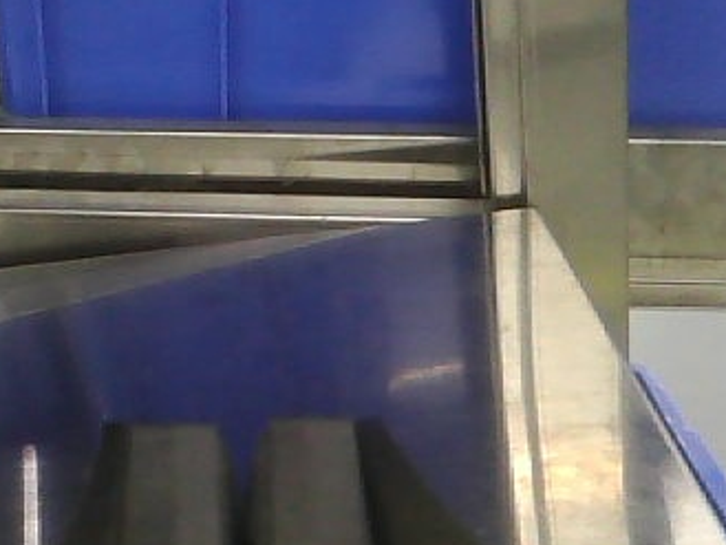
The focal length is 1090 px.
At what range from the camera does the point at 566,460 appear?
0.340 m

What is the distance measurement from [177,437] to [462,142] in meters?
0.454

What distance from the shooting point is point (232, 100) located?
57.8cm

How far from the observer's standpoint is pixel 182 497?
99 millimetres

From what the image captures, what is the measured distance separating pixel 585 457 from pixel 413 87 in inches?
11.29

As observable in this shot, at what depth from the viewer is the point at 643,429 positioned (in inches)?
13.90

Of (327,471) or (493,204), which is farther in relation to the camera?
(493,204)

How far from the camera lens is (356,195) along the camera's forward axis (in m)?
0.562

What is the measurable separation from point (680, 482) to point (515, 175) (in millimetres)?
224

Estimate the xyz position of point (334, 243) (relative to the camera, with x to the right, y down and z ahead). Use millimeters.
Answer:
(-13, -13, 499)

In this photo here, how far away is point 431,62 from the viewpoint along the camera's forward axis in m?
0.574

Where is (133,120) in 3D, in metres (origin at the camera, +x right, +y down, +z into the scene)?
(-0.123, -0.082, 0.572)

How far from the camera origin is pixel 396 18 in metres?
0.565

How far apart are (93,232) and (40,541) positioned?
0.738 ft

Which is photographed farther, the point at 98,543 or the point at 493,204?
the point at 493,204

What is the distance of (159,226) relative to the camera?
0.530 metres

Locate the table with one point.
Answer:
(418,329)

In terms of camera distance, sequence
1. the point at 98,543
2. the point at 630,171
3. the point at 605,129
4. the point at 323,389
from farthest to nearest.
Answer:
the point at 630,171 → the point at 605,129 → the point at 323,389 → the point at 98,543
